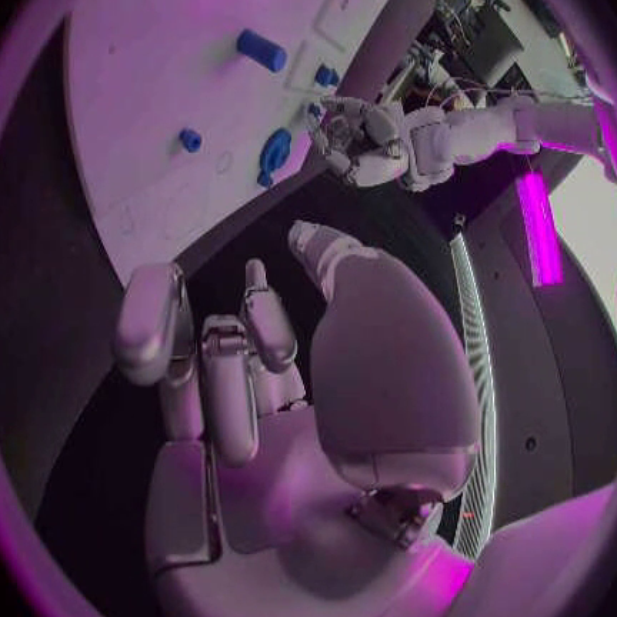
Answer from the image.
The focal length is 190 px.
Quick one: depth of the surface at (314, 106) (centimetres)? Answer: 23.4 centimetres or so.
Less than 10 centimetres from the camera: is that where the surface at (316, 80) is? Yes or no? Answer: no
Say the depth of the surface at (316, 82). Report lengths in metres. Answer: Close to 0.199 metres.
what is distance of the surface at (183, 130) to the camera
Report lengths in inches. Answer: Roughly 4.1 inches from the viewpoint.
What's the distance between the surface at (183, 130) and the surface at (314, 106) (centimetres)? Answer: About 22.1 centimetres apart.
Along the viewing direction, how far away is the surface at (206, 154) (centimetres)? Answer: Roughly 14.7 centimetres.
